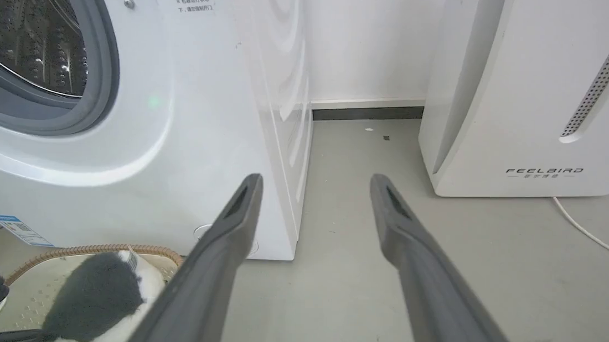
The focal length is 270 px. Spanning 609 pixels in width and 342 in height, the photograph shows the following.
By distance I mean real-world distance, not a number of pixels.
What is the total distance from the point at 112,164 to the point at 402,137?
0.69 metres

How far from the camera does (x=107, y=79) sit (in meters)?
0.30

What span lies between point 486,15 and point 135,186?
0.56 metres

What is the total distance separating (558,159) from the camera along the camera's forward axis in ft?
1.59

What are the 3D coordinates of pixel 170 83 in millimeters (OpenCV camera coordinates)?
(-144, -94, 293)

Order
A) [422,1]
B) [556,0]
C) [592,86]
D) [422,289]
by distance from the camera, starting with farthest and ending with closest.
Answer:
1. [422,1]
2. [592,86]
3. [556,0]
4. [422,289]

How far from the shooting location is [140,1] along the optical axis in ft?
0.80

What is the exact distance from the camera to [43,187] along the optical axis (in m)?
0.43

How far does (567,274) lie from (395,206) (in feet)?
1.98

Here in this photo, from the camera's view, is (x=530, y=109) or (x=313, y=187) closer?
(x=530, y=109)

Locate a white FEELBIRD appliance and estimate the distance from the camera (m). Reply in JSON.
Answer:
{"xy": [540, 80], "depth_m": 0.380}

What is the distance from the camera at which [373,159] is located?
0.74 metres

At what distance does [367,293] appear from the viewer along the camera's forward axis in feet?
1.59

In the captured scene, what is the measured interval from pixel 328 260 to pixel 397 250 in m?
0.48

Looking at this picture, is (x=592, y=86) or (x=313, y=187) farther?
(x=313, y=187)

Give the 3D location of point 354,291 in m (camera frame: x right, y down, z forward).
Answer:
(0.088, 0.216, 0.489)

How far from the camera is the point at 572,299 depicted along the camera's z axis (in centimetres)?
43.4

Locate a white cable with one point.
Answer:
(605, 246)

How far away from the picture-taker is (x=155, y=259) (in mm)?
421
